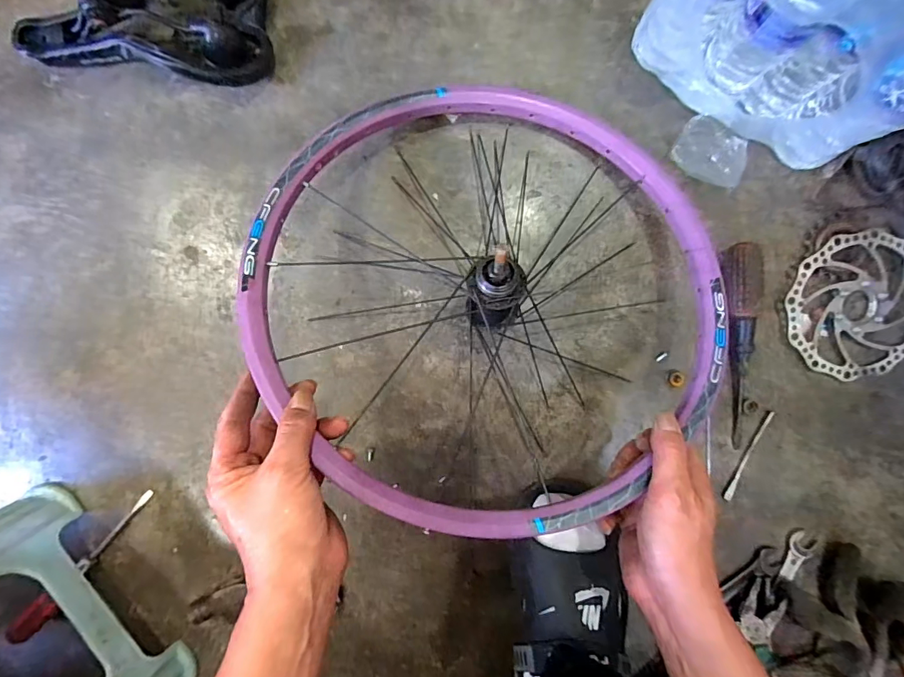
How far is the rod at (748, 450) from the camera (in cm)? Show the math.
Edges: (770, 410), (724, 500)
True size across the view ≈ 10.8 cm
Size in the image = √((770 − 724)² + (500 − 410)²) = 101 px
Focal length ≈ 450 px
Distance from the camera = focal length × true size ÷ size in the image = 450 × 10.8 ÷ 101 = 48.1 cm
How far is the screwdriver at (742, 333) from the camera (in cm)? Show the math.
Edges: (738, 243), (738, 449)
True size across the view ≈ 21.3 cm
Size in the image = 449 − 243 = 206 px
Distance from the camera = focal length × true size ÷ size in the image = 450 × 21.3 ÷ 206 = 46.5 cm
